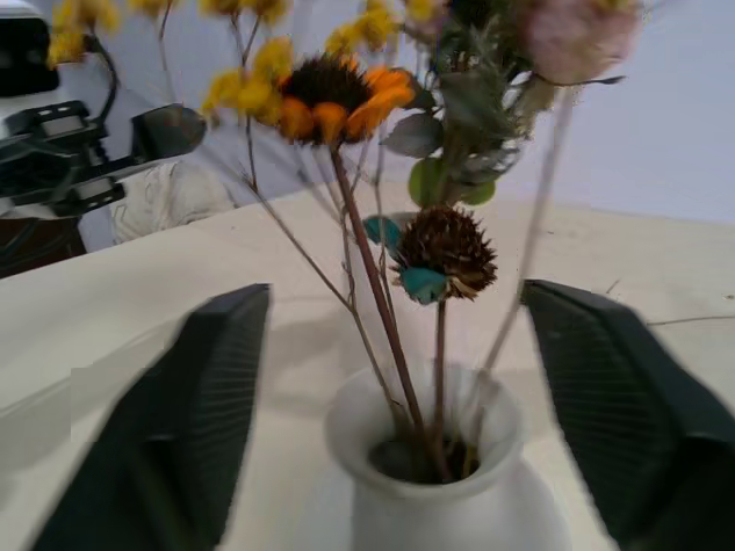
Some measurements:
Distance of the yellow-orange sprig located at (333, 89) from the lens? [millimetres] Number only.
156
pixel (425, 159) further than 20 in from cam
no
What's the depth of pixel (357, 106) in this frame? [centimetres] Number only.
16.0
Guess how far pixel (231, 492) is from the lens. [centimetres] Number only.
7.5
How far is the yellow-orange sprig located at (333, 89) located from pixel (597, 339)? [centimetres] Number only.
12.0
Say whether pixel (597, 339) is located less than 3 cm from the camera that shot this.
no
